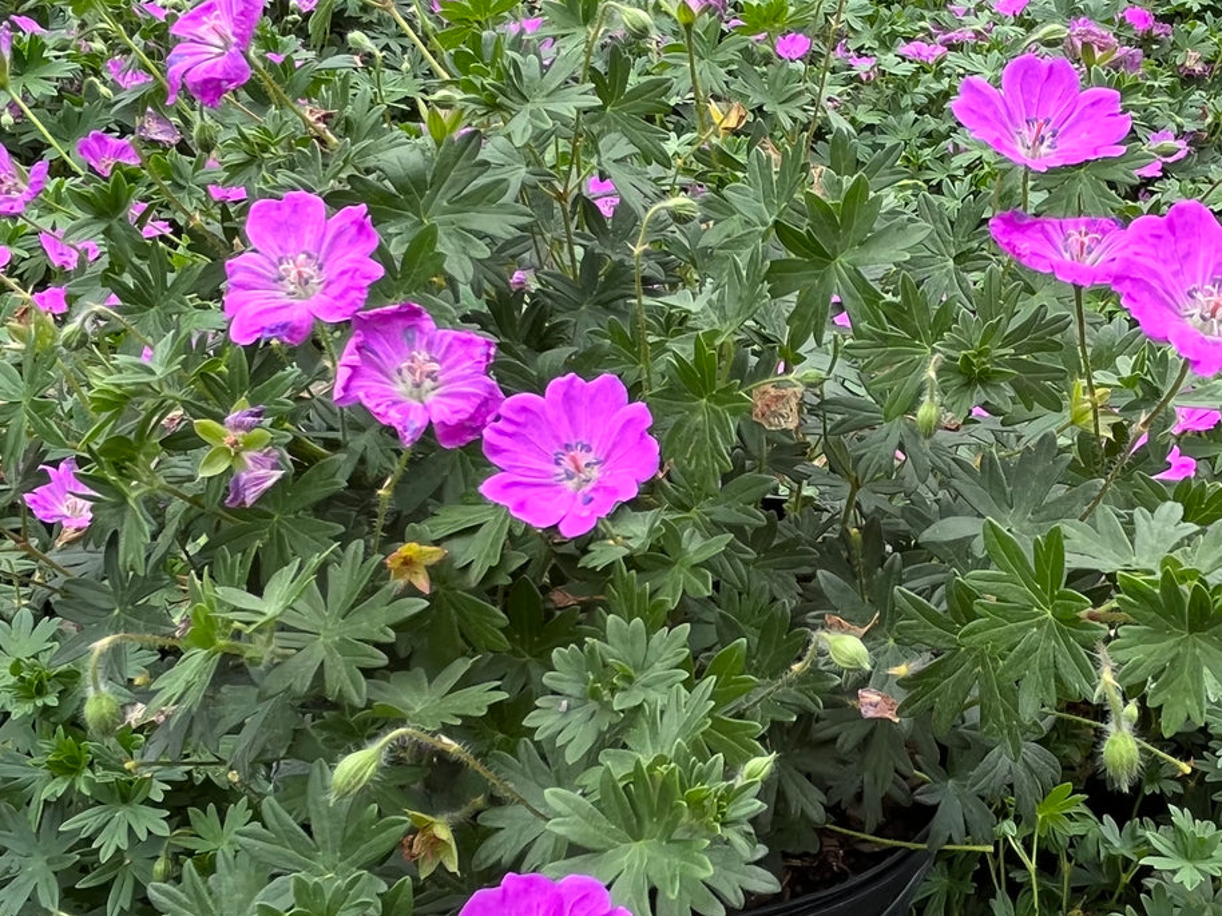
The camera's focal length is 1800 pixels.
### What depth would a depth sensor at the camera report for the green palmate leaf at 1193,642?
About 30.6 centimeters

